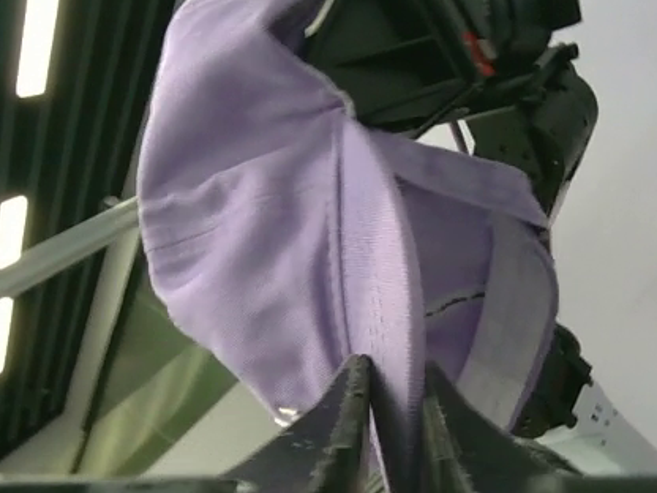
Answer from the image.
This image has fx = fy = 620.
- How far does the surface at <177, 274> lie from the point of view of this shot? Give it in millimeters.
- 216mm
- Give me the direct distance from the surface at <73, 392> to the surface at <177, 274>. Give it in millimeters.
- 4288mm
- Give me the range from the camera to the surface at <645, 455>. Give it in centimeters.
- 55.4cm
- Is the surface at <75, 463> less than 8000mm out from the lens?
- Yes
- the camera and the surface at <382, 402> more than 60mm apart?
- Yes
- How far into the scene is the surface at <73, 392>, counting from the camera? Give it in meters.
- 4.097m
